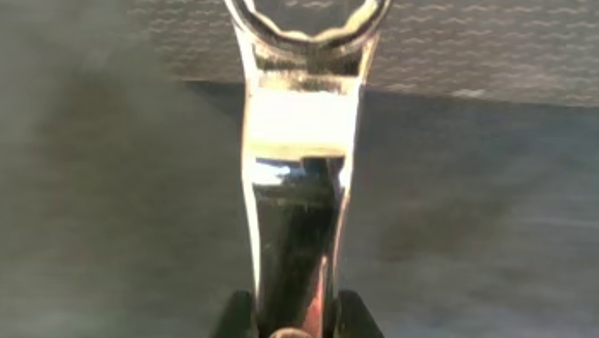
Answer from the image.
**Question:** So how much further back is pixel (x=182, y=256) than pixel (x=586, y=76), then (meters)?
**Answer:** Estimated 0.08 m.

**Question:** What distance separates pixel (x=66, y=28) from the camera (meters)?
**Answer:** That's 0.58 m.

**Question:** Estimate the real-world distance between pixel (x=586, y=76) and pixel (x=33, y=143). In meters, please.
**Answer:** It comes to 0.49 m.

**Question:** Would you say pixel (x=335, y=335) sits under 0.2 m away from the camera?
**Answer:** yes

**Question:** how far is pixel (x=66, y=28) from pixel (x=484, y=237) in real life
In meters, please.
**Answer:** ~0.46 m

